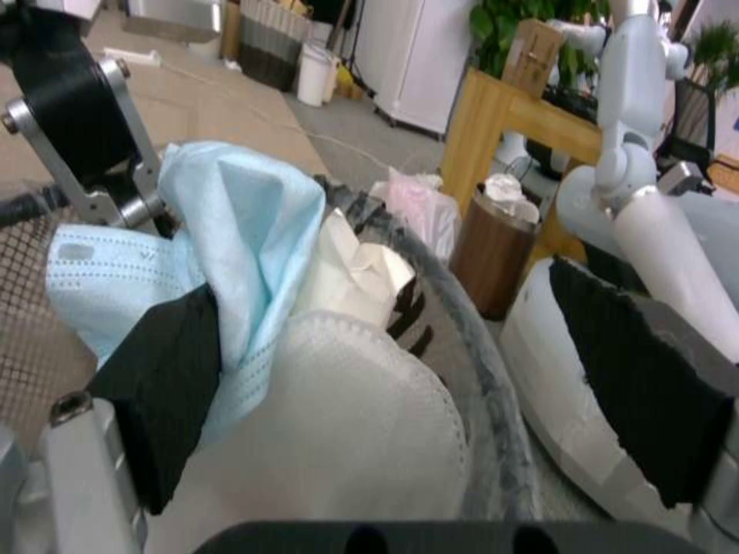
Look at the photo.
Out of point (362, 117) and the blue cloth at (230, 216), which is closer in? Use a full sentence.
Of point (362, 117) and the blue cloth at (230, 216), the camera is closer to the blue cloth at (230, 216).
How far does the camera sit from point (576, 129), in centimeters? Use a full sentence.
In this image, the depth of point (576, 129) is roughly 121.7 cm.
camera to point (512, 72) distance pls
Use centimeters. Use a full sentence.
The camera sees point (512, 72) at a depth of 123.3 cm.
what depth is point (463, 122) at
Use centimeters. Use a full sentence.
The distance from the camera to point (463, 122) is 144.0 cm.
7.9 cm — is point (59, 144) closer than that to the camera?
no
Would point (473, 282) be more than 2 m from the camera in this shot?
no
